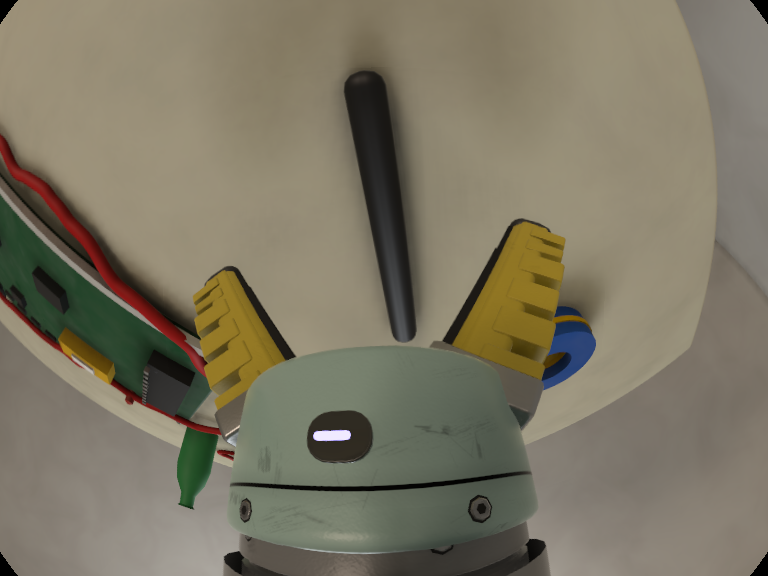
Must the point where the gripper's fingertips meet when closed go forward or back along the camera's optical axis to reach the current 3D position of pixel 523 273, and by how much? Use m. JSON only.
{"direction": "back", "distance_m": 0.040}

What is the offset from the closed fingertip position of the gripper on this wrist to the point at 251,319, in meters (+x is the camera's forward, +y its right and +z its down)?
(-0.035, -0.038, 0.018)

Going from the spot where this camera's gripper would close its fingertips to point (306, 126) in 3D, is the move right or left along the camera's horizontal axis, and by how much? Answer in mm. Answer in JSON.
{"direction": "left", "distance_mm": 32}

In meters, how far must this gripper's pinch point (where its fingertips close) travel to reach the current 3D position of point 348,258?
0.052

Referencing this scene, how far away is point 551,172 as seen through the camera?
0.129 m

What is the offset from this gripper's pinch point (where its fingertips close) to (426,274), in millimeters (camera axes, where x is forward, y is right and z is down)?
(58, 32, 0)

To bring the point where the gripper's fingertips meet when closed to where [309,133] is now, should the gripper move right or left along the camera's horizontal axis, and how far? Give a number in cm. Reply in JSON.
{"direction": "left", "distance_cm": 3.1}

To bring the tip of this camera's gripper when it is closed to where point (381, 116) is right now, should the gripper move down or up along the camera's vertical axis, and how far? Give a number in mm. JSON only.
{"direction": "up", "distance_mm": 61}

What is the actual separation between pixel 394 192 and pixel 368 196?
0.040 feet

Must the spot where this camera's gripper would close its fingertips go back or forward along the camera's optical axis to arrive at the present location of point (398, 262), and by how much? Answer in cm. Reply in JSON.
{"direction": "forward", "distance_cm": 3.0}

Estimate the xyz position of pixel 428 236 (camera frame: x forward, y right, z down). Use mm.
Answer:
(158, 25, -29)

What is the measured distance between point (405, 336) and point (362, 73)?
0.156 meters

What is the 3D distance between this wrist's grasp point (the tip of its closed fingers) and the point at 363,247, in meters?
0.047

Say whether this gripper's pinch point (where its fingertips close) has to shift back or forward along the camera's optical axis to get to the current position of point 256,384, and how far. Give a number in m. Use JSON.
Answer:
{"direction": "back", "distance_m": 0.067}

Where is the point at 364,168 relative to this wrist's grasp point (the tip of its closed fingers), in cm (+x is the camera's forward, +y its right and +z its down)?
(-0.3, -0.4, -4.4)

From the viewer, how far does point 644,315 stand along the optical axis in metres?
0.220

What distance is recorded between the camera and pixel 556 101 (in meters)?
0.102

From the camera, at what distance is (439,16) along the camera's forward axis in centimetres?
7.9

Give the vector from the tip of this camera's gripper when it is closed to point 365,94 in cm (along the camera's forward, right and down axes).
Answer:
(-2.6, -0.3, -6.7)
